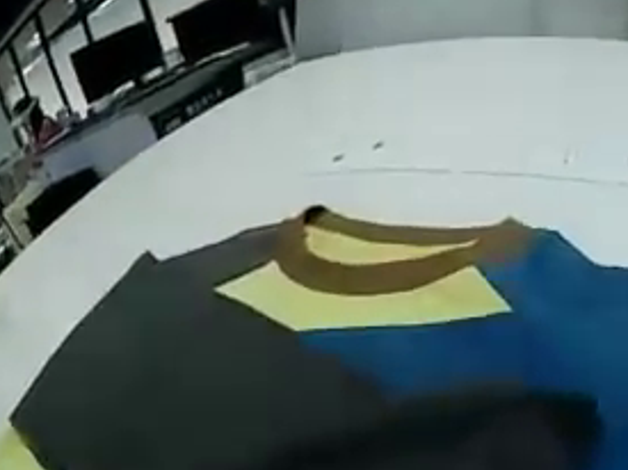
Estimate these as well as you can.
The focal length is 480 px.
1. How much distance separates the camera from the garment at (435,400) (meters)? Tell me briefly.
Seen from the camera, the garment at (435,400) lies at a depth of 0.154 m.
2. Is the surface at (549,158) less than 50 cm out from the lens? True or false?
true
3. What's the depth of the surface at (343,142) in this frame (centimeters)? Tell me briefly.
The camera sees the surface at (343,142) at a depth of 44.2 cm.
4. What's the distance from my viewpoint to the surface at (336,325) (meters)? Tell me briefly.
The surface at (336,325) is at a depth of 0.209 m.
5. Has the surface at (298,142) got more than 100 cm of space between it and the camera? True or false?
false
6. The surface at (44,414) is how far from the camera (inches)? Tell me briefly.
The distance between the lens and the surface at (44,414) is 8.9 in.
